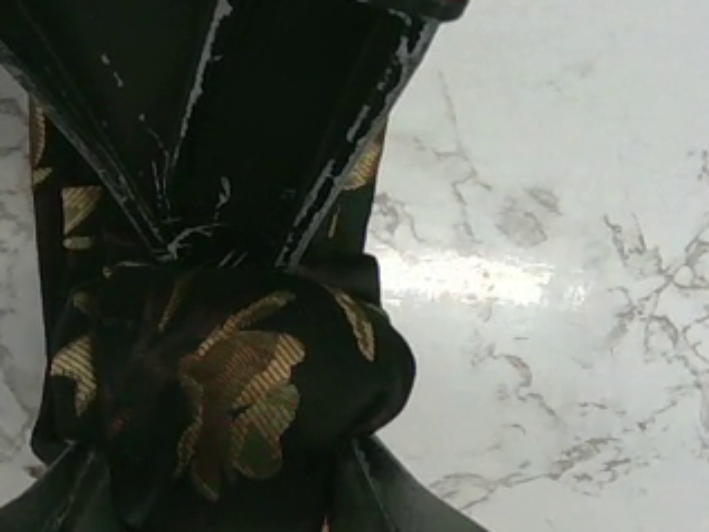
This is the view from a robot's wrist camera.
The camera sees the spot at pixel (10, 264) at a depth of 0.168 meters.
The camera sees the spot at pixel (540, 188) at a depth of 0.188 meters.
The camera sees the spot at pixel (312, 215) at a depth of 0.139 meters.
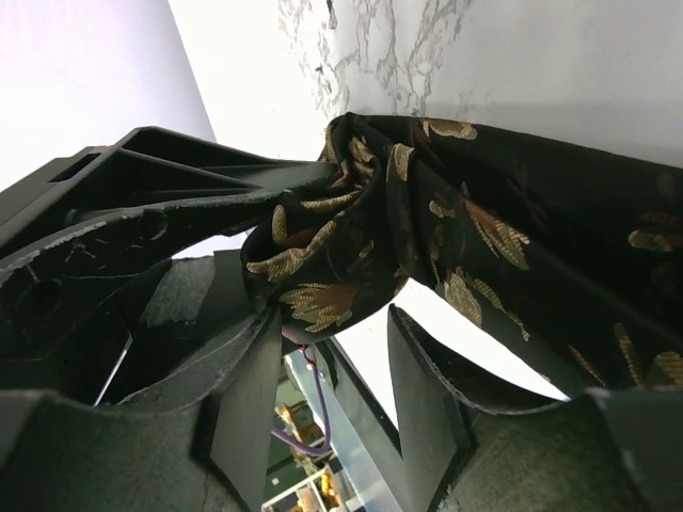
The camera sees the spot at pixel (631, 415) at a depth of 0.033 meters.
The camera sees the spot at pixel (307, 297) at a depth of 0.139 meters.
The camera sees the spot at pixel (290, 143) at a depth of 0.273 meters.
